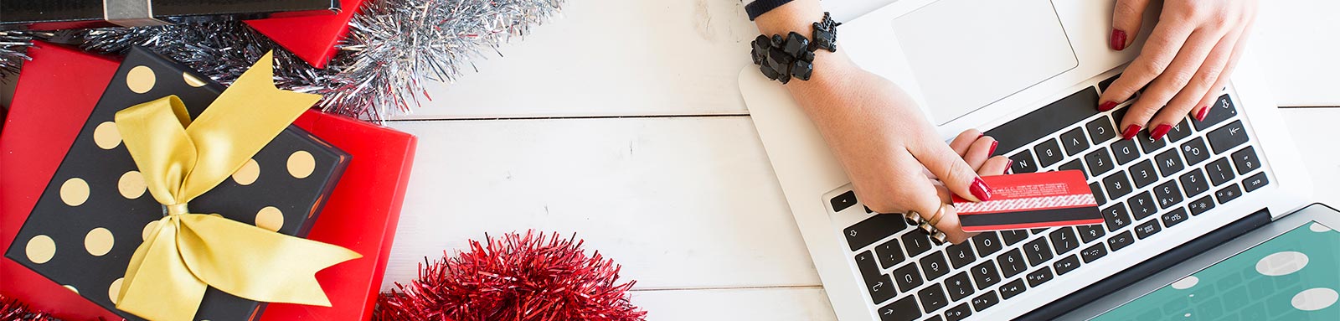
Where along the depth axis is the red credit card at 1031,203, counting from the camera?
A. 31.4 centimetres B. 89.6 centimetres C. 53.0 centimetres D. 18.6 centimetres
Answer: C. 53.0 centimetres
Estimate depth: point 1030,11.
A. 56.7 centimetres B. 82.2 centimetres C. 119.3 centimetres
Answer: A. 56.7 centimetres
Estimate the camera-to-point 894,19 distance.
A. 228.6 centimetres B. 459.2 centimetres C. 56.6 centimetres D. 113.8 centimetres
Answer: C. 56.6 centimetres
